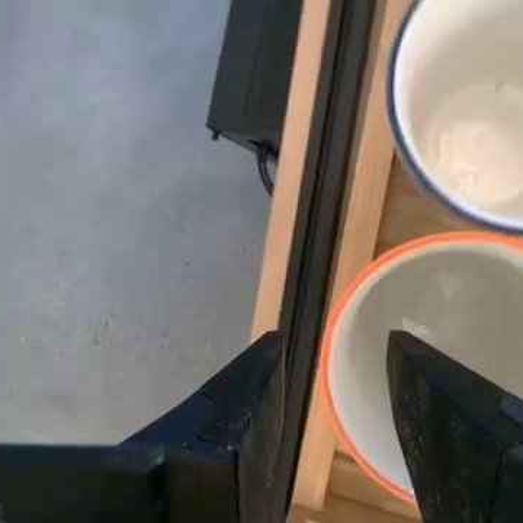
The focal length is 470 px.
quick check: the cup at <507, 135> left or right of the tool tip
right

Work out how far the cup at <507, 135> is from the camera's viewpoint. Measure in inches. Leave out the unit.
8.6

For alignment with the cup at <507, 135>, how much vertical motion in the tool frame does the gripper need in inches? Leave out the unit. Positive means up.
+1.5

